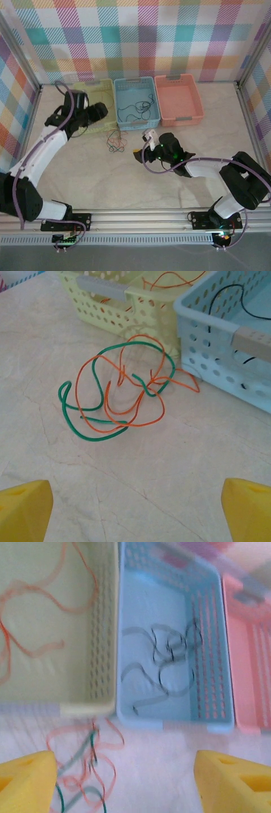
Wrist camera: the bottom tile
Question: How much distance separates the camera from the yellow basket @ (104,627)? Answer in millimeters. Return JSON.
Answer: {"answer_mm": 290}

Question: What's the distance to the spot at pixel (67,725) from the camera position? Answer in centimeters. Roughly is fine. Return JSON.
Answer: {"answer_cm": 29}

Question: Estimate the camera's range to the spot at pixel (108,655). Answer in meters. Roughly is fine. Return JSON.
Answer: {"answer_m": 0.27}

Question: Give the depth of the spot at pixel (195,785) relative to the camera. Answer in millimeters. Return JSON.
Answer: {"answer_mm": 390}

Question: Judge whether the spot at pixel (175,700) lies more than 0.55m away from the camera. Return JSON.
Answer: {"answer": false}

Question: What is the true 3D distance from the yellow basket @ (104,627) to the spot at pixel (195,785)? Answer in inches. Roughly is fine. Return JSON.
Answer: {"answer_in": 12}

